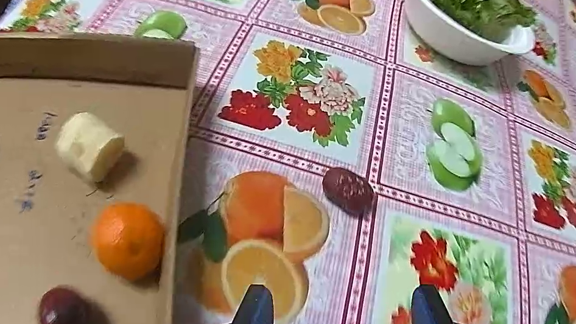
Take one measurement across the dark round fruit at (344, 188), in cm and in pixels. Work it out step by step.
Real size ~ 3.3 cm
Opposite edges: (324, 175), (371, 205)
Apparent size = sqrt((371 - 324)**2 + (205 - 175)**2) = 56 px
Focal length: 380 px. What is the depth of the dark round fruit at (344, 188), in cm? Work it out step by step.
Distance from the camera = focal length * real size / apparent size = 380 * 3.3 / 56 = 22.4 cm
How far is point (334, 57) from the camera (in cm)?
28.8
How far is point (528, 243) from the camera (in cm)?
25.9
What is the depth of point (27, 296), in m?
0.137
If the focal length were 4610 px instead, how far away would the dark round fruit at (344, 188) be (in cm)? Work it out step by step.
Distance from the camera = focal length * real size / apparent size = 4610 * 3.3 / 56 = 271.7 cm
